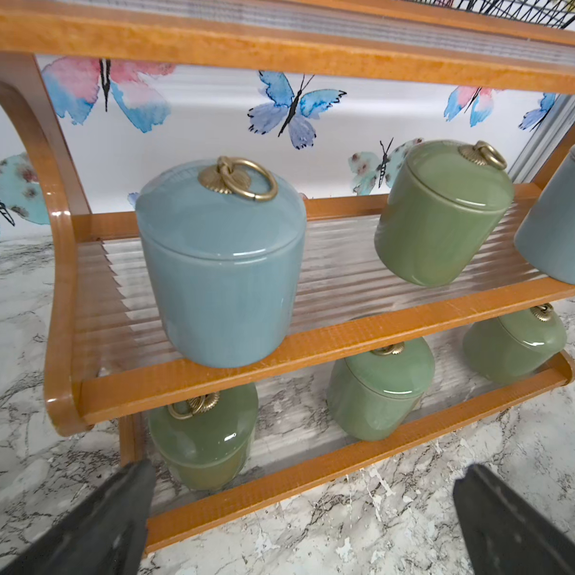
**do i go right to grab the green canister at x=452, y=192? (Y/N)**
Y

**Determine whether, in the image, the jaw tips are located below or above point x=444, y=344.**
below

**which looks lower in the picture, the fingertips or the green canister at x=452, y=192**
the fingertips

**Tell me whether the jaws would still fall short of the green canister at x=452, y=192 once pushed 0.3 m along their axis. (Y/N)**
N

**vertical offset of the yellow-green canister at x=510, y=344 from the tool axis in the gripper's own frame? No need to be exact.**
down by 0.10 m

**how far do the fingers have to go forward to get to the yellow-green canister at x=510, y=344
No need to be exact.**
0.21 m

